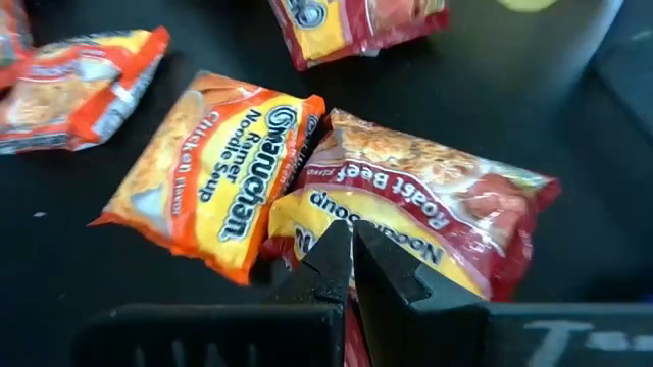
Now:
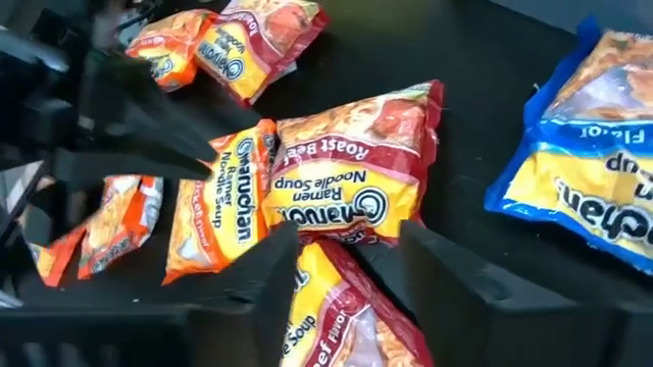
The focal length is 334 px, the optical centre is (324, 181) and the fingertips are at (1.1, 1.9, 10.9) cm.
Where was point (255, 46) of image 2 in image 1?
[350, 3]
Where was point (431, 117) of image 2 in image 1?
[528, 218]
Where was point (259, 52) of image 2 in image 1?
[351, 14]
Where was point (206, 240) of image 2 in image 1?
[181, 207]
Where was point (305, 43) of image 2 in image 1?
[404, 35]
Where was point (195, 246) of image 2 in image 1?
[161, 205]
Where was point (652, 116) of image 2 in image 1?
out of view
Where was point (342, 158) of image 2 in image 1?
[413, 213]
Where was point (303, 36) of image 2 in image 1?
[408, 27]
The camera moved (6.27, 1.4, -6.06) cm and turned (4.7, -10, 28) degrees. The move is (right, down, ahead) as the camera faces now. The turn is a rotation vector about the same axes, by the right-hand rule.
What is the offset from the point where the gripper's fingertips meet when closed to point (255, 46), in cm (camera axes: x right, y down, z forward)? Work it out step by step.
Same point in image 1: (350, 3)
Lens distortion: small
With the camera's turn undone = (350, 3) rotated by (-4.7, 10, -28) degrees = (327, 29)
Shift in x = 327 − 255 = 72 px
Pixels from centre = 327 − 324 = 3 px
Depth = (focal length × move right − pixels from centre × move ahead) / shift = (334 × 6.27 − 3 × (-6.06)) / 72 = (2094.18 − (-18.18)) / 72 = 2112.36 / 72 = 29.3 cm
Right of the camera ≈ -6.1 cm
Down from the camera ≈ -12.0 cm
From the fingertips = (right, down, depth) − fingertips = (-6.1, -12.0, 29.3) − (1.1, 1.9, 10.9) = (-7.2, -13.9, 18.4) cm
Between the fingers? no
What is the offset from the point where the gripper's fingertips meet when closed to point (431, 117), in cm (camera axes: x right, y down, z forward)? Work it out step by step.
Same point in image 1: (528, 218)
Lens distortion: small
With the camera's turn undone = (528, 218) rotated by (-4.7, 10, -28) degrees = (616, 122)
Shift in x = 616 − 431 = 185 px
Pixels from centre = 616 − 324 = 292 px
Depth = (focal length × move right − pixels from centre × move ahead) / shift = (334 × 6.27 − 292 × (-6.06)) / 185 = (2094.18 − (-1769.52)) / 185 = 3863.7 / 185 = 20.9 cm
Right of the camera = (x − centre x) × depth / focal length = (431 − 324) × 20.9 / 334 = 6.7 cm
Down from the camera = (y − centre y) × depth / focal length = (117 − 181) × 20.9 / 334 = -4.0 cm
From the fingertips = (right, down, depth) − fingertips = (6.7, -4.0, 20.9) − (1.1, 1.9, 10.9) = (5.6, -5.9, 10.0) cm
Between the fingers? no
